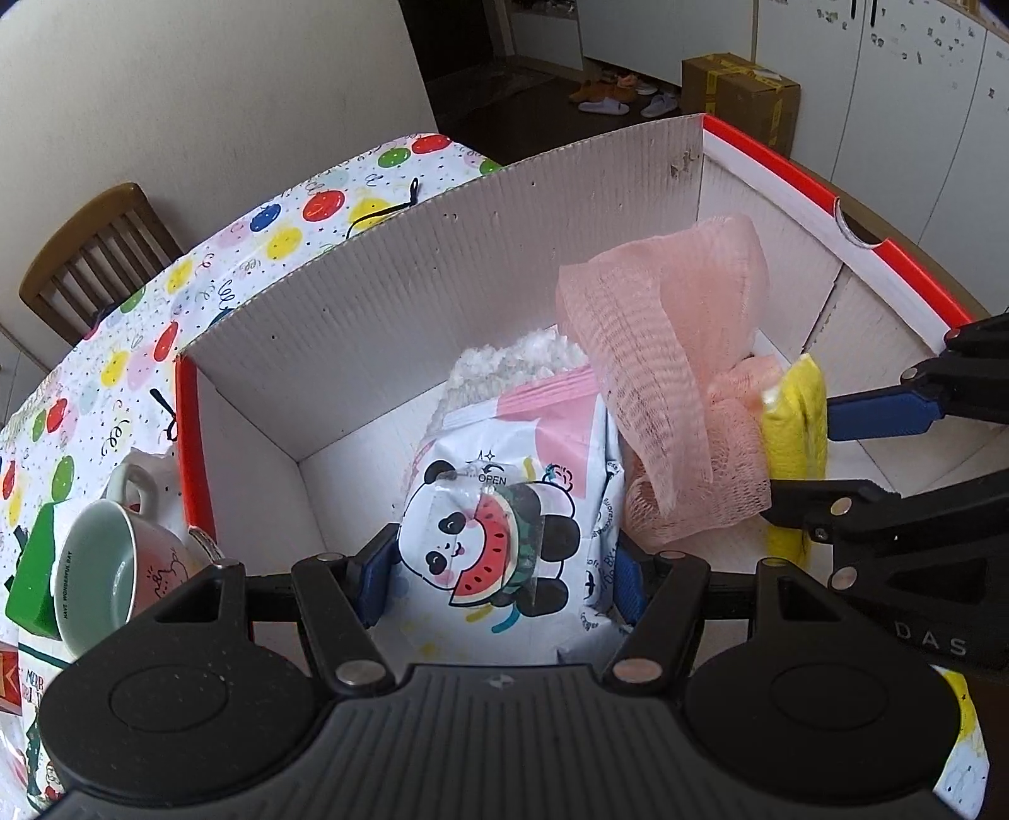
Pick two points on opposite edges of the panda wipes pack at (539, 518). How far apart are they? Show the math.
True span: about 5.9 cm
Opposite edges: (401, 524), (619, 515)
Span in pixels = sqrt((619 - 401)^2 + (524 - 515)^2) = 218 px
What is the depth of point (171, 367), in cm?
31.1
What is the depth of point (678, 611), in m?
0.07
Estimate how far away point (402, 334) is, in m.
0.21
